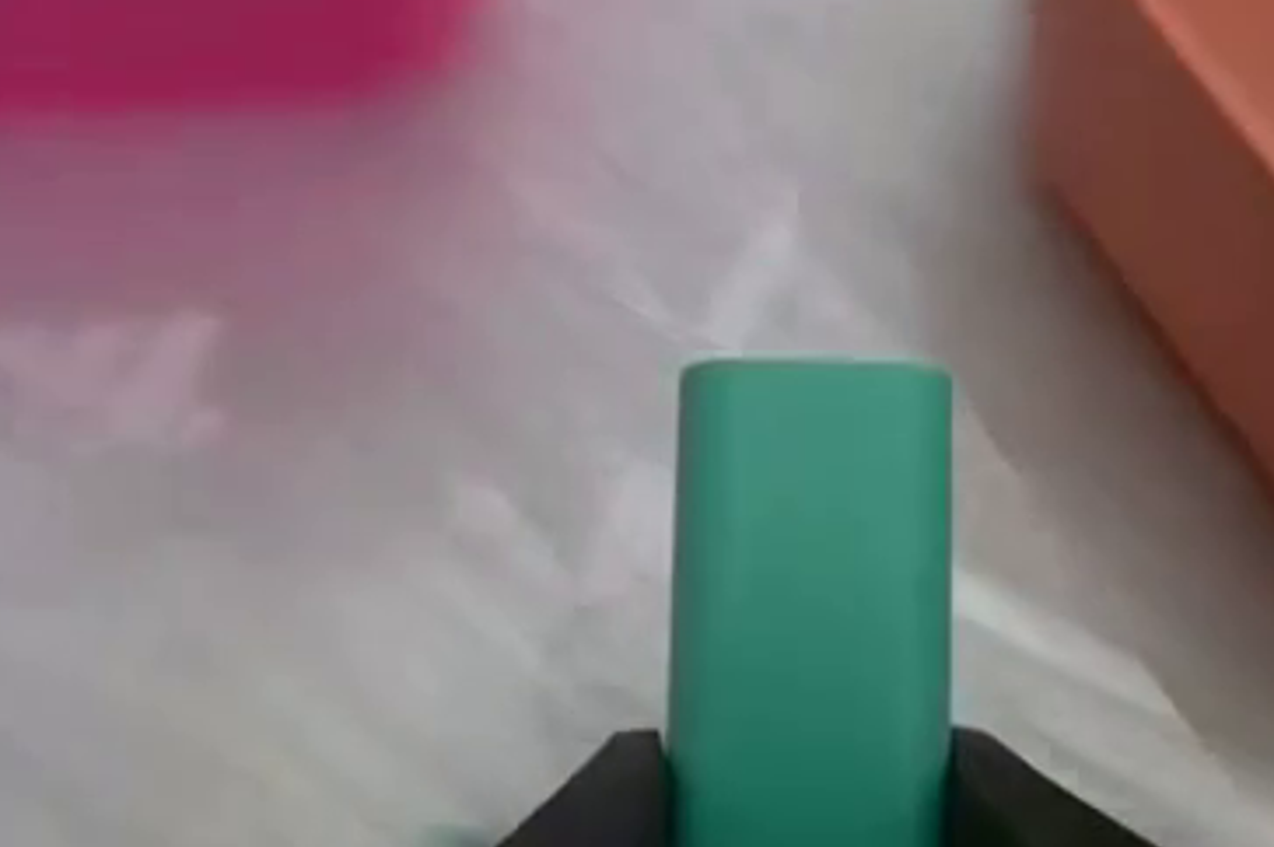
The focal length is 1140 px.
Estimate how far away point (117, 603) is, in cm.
18.1
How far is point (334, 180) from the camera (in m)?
0.189
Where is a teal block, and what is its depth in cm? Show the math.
Position in the image: (806, 729)
Edges: (672, 787), (942, 792)
Apparent size = sqrt((942 - 672)^2 + (792 - 787)^2) = 270 px
Real size ≈ 2.2 cm
Distance = focal length * real size / apparent size = 1140 * 2.2 / 270 = 9.3 cm
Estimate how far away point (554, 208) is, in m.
0.184
